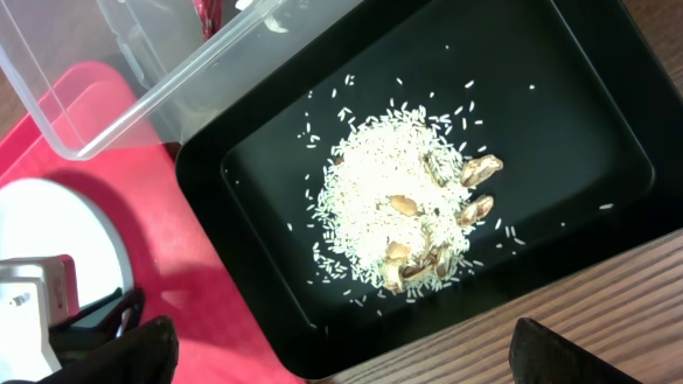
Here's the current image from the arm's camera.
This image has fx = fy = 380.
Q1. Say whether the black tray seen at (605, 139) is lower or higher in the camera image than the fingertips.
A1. Higher.

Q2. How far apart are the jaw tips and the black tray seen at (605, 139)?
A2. 20.7 centimetres.

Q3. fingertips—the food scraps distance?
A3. 16.2 centimetres.

